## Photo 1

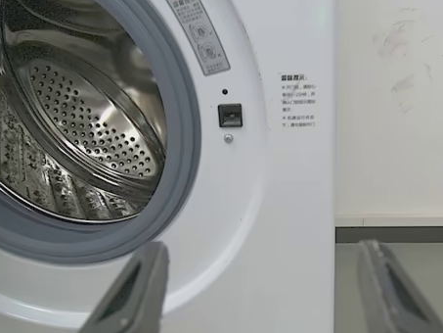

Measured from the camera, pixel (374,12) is 95.1 cm away.
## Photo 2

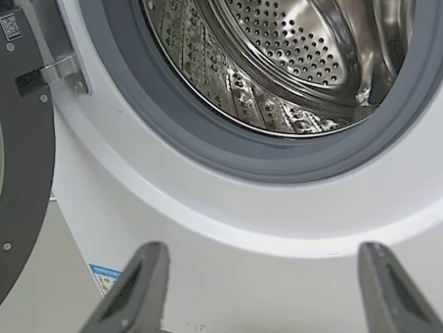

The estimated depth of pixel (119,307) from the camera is 9.1 cm.
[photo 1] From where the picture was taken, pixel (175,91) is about 46.8 cm away.
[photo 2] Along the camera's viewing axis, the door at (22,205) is 51.3 cm out.
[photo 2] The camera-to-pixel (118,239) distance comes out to 63.8 cm.
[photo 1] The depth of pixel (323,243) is 47.7 cm.
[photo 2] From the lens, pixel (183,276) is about 61.2 cm away.
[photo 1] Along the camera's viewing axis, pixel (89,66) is 87.9 cm out.
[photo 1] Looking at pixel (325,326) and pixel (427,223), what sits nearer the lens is pixel (325,326).
